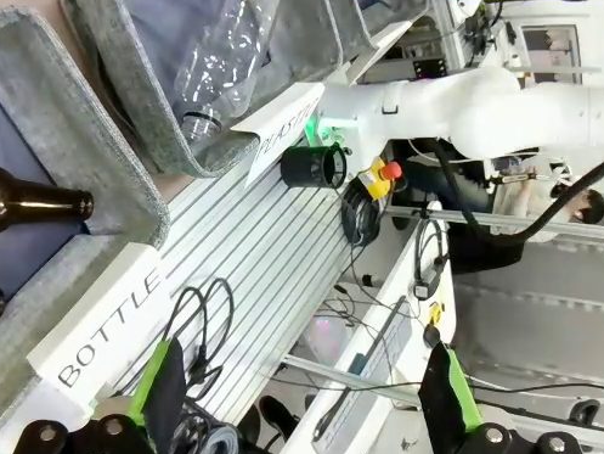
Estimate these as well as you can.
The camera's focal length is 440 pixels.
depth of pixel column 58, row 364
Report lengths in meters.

The camera is 0.264 meters from pixel column 58, row 364.

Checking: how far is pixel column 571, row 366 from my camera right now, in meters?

Approximately 2.350 meters.

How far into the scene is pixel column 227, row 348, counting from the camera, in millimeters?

Somewhere near 760 millimeters.

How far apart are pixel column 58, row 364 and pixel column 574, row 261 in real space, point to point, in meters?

roughly 3.208 meters

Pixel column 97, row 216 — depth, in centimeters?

Depth: 36.6 centimeters.

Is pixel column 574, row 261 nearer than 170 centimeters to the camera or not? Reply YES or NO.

NO

